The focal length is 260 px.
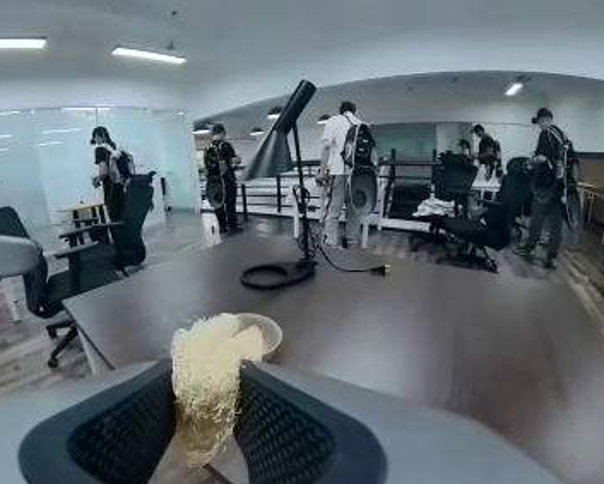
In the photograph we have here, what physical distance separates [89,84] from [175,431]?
16.741ft

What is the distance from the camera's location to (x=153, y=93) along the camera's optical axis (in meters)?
3.959

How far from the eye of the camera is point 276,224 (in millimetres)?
4229

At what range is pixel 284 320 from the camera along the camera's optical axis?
52.3 cm

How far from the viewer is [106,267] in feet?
4.577

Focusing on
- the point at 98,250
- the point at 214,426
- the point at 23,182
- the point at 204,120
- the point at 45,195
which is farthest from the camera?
the point at 204,120

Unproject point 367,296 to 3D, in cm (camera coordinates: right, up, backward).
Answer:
(15.6, -12.8, -63.4)

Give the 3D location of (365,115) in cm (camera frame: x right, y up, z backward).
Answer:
(114.3, 207.4, -424.5)

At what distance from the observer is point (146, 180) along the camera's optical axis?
74.28 inches

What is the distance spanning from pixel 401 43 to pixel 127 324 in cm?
408.9

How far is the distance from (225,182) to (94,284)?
98.69 inches

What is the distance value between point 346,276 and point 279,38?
419.4 cm

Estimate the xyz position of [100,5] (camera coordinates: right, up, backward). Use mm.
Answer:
(-2395, 3312, -1978)

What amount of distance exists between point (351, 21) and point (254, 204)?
341.2 cm

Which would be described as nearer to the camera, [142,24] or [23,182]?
[23,182]

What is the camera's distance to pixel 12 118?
1907 mm

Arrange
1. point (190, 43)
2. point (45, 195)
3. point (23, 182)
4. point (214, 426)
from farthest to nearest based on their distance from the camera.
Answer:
point (190, 43), point (45, 195), point (23, 182), point (214, 426)

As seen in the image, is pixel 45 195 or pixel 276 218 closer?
pixel 45 195

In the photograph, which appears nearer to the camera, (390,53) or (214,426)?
(214,426)

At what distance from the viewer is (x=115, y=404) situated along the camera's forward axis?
5.1cm

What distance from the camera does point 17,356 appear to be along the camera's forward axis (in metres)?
0.939

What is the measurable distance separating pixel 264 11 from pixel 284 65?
926 mm

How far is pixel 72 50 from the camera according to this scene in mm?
2416
